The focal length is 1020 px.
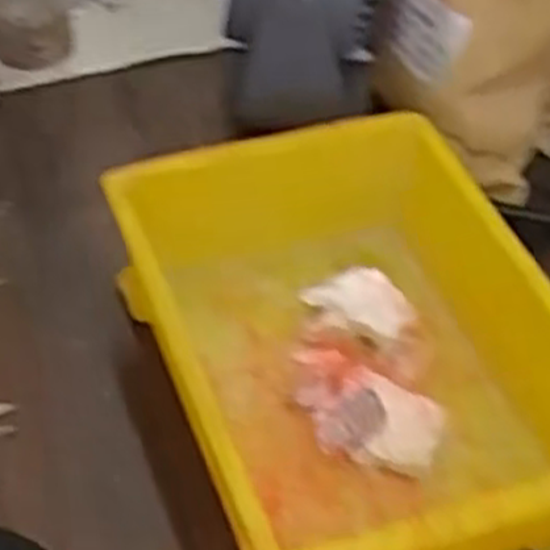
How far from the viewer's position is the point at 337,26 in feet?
2.093

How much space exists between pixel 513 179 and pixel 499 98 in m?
0.055

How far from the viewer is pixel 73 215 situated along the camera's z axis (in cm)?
61.2

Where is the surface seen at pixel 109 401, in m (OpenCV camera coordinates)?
(-0.085, 0.065, 0.519)

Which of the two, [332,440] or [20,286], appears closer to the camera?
[332,440]

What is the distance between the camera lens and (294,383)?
506 millimetres

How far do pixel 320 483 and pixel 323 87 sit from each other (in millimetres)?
328

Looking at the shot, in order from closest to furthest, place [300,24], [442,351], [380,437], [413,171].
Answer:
[380,437] < [442,351] < [413,171] < [300,24]

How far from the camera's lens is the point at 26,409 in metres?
0.499

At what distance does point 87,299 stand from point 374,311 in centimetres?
15.3

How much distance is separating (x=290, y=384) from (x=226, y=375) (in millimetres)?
32

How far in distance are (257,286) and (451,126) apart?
157 millimetres

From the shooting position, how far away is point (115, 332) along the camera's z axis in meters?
0.538

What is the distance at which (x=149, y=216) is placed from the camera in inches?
20.99

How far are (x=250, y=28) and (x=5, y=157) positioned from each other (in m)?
0.176

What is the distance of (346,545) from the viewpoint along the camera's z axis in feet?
1.230

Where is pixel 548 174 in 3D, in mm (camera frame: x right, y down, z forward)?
(174, -64, 660)

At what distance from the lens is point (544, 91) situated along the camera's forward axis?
0.611m

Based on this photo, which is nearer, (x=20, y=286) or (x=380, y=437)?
(x=380, y=437)

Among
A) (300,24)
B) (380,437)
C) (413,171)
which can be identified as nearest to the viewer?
(380,437)

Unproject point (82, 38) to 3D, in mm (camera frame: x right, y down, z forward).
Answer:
(-135, -165, 728)

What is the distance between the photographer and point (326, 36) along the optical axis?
0.653m

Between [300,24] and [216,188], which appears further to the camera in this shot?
[300,24]
